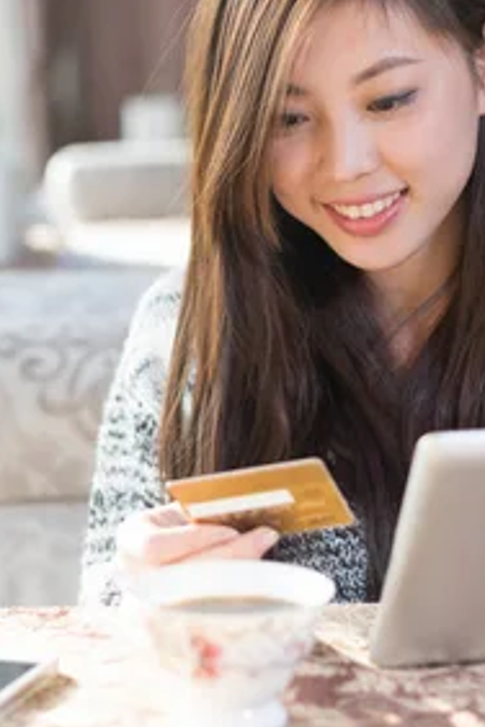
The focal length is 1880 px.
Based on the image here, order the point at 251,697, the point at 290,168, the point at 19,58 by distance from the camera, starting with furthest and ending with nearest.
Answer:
the point at 19,58, the point at 290,168, the point at 251,697

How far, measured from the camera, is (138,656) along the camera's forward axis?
1.19 meters

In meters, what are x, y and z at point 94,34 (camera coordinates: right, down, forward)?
(-0.57, -1.26, 7.17)

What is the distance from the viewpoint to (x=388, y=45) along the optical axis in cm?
150

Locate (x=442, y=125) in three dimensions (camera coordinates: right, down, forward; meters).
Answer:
(0.16, -0.20, 1.54)

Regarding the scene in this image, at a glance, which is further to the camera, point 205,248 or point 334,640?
point 205,248

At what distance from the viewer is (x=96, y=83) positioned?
285 inches

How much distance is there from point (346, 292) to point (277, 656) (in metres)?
0.69

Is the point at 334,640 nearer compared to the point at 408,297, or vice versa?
the point at 334,640

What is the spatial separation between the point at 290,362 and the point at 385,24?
0.97 feet

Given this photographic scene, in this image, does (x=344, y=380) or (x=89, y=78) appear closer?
(x=344, y=380)

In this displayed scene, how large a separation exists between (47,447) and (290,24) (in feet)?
2.47

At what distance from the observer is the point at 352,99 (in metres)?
1.49

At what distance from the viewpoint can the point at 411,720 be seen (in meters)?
1.07

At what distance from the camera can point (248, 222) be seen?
155cm

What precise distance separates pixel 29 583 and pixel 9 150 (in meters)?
4.36

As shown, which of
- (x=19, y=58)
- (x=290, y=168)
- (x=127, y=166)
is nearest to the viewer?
(x=290, y=168)

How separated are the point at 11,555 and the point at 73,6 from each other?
5.19m

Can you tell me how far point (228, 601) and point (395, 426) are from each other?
51 centimetres

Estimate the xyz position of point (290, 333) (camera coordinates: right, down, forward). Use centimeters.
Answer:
(4, -3, 160)

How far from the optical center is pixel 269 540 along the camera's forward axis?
123 centimetres

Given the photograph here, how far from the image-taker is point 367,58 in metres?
1.49

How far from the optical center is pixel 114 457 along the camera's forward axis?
1619 mm
